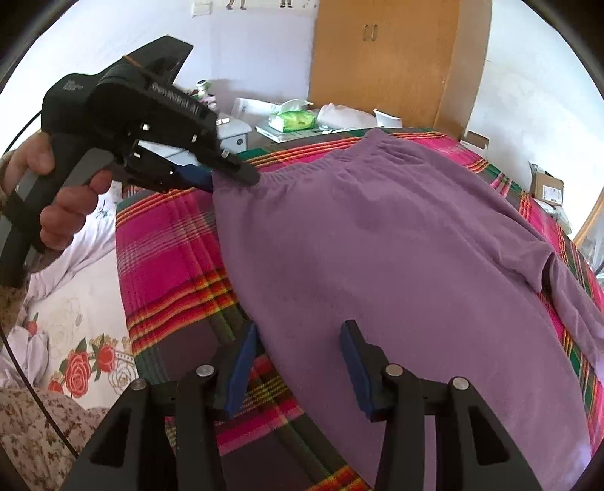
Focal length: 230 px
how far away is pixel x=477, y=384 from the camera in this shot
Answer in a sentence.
The camera is 0.102 m from pixel x=477, y=384.

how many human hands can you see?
there's one hand, over on the left.

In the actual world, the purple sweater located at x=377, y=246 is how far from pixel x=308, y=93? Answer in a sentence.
I get 1.471 m.

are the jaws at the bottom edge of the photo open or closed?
open

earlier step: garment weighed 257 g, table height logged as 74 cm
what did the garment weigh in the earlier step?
257 g

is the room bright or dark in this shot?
bright

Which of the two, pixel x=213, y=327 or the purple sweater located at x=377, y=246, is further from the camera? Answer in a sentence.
The purple sweater located at x=377, y=246 is more distant.

